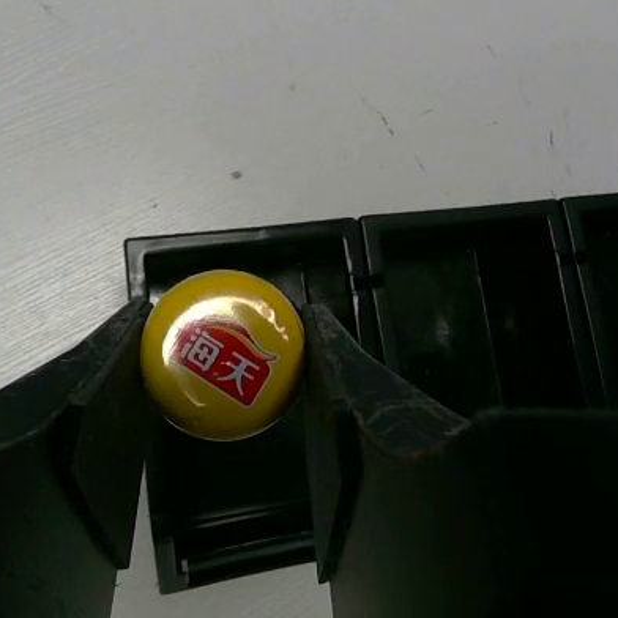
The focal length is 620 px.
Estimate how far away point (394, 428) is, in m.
0.074
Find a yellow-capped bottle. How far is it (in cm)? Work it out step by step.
Position in the image: (223, 342)
Opposite edges: (223, 271), (223, 439)
Size in pixels = 439 - 271 = 168 px
Physical size ≈ 3.3 cm
Depth = focal length × physical size / size in pixels = 620 × 3.3 / 168 = 12.2 cm
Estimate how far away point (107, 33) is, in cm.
39.9
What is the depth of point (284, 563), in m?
0.321
